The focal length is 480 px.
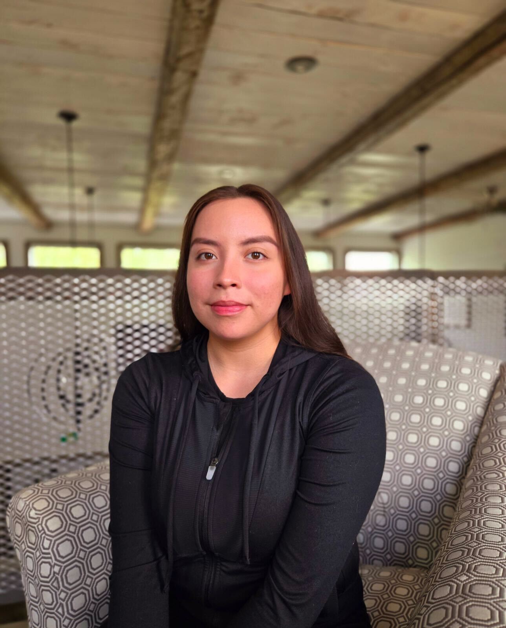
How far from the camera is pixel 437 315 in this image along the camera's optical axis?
201cm

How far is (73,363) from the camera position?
5.94 ft

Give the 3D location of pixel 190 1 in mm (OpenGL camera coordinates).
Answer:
(-296, 1488, -2285)

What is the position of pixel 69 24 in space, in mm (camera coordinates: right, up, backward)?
(-1032, 1627, -2699)

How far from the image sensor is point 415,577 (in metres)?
1.10

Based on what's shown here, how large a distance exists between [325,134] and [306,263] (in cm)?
406

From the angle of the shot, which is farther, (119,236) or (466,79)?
(119,236)

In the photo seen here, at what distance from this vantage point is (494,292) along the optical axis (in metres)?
2.10

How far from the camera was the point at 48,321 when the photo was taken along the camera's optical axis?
1.77 meters

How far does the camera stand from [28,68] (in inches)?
127

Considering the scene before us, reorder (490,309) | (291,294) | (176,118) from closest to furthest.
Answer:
(291,294)
(490,309)
(176,118)

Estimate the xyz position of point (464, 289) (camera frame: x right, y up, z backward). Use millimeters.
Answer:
(905, 106, -2055)

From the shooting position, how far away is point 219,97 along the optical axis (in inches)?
147

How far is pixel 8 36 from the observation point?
9.21 ft

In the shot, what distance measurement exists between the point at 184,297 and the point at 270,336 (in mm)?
224

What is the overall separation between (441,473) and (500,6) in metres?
2.65

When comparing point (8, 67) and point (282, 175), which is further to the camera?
point (282, 175)

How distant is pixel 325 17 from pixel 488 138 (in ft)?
9.40

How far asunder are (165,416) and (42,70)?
10.4ft

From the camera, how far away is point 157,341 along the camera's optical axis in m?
1.86

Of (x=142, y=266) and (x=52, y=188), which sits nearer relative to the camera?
(x=52, y=188)

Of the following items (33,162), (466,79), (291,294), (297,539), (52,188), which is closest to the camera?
(297,539)

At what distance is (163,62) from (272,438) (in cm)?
299
